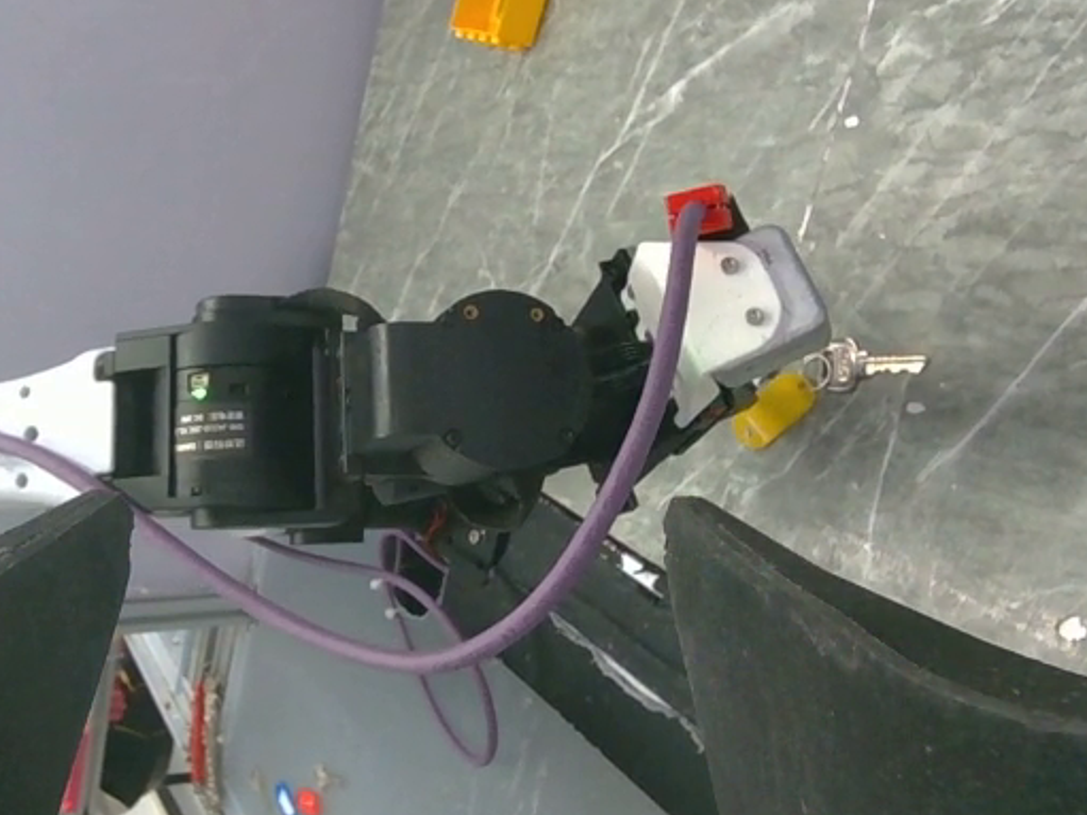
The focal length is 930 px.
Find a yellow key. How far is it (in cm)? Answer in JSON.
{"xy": [779, 403], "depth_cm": 46.2}
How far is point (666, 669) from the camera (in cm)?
52.1
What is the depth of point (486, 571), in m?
0.64
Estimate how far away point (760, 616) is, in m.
0.10
